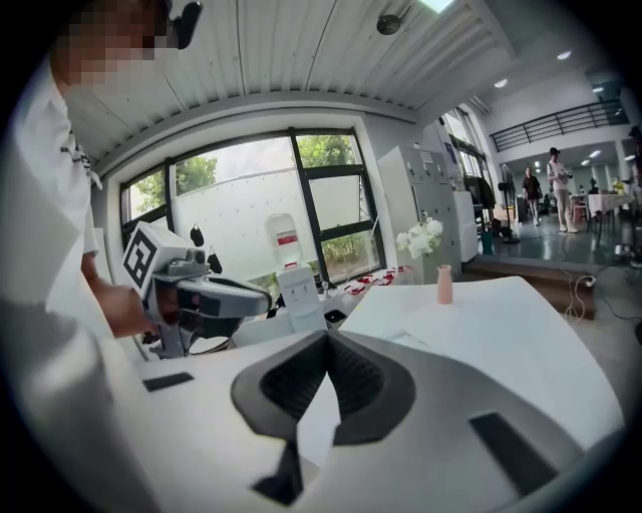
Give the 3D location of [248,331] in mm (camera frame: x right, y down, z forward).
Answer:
(-815, 808, 1391)

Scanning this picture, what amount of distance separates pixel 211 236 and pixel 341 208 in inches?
66.72

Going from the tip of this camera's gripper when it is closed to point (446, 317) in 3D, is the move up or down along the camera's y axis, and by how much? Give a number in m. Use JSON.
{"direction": "down", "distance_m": 0.143}

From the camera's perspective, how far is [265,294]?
173mm

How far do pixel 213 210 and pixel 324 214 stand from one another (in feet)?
4.576

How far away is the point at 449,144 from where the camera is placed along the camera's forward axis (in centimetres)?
227.2

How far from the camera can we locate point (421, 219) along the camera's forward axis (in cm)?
142.3

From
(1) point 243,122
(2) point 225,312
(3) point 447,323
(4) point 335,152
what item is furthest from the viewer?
(4) point 335,152

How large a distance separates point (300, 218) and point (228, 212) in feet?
2.917

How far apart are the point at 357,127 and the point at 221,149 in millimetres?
1913

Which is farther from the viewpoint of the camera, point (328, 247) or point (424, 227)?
point (328, 247)

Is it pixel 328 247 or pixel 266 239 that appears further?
pixel 328 247

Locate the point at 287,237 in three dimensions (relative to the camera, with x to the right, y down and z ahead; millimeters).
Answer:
(-323, -141, 1249)

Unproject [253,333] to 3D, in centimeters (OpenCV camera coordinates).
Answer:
(-76.7, 83.4, 140.7)

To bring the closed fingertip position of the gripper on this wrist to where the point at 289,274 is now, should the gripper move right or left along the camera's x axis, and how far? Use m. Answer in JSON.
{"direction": "left", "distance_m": 0.294}

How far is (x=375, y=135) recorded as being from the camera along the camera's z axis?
171.5 centimetres

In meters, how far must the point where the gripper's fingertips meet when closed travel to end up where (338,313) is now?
1.642

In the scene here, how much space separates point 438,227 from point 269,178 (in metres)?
1.899

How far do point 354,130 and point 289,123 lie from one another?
970mm

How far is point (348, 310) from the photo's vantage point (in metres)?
1.412

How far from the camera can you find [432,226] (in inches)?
15.62

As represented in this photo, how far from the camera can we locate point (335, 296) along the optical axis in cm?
165.2

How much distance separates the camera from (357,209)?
207.4 cm

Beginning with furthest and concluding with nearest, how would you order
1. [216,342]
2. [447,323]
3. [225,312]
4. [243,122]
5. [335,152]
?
[335,152] > [243,122] > [216,342] > [447,323] > [225,312]

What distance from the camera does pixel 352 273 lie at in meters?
2.122

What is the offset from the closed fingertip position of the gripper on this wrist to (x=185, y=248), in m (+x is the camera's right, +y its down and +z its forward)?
(-0.192, -0.061, 0.062)

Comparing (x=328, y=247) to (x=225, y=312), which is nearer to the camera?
(x=225, y=312)
